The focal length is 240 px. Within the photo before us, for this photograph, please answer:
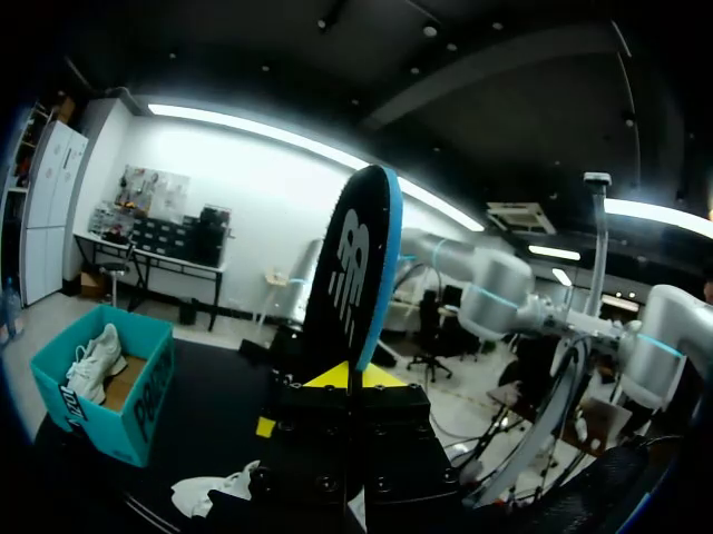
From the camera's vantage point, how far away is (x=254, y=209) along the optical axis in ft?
8.87

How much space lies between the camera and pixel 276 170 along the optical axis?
276.3 cm

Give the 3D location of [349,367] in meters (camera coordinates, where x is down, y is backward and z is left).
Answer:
(0.045, -0.107, 0.004)

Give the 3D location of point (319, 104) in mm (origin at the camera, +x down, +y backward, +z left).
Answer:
(-2278, -2542, 514)

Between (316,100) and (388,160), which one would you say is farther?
(388,160)

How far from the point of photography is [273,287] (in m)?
2.85

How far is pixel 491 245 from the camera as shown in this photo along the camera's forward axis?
4.80 m

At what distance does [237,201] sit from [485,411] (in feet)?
12.61

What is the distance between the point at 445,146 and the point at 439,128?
445 millimetres

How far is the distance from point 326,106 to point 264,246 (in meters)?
2.09

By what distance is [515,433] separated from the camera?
1.55 meters

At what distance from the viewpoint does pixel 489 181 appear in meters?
3.54

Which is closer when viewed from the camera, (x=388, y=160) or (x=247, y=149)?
(x=247, y=149)

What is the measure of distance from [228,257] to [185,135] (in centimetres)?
186.2

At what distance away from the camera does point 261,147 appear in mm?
2616

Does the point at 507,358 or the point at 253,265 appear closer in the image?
the point at 253,265

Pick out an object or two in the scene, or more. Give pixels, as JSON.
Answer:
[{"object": "teal cardboard shoebox", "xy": [149, 412]}, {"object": "upheld blue foam insole", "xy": [357, 268]}]

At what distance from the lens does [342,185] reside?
3.23 metres
